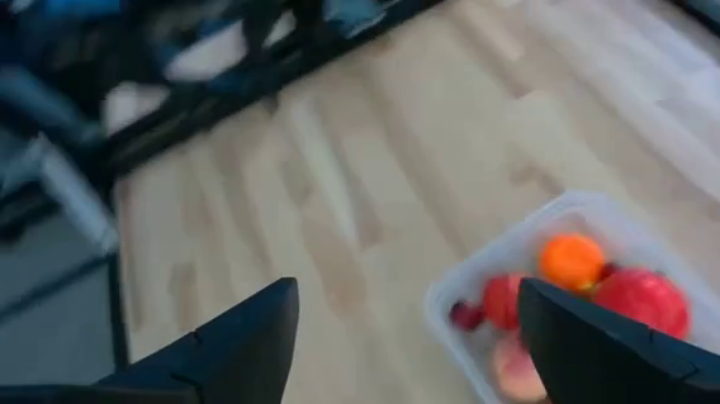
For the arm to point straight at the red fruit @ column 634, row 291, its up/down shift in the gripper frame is 3.2 in down.
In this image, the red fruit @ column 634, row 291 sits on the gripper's right.
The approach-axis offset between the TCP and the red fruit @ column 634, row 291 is 5.7 in.
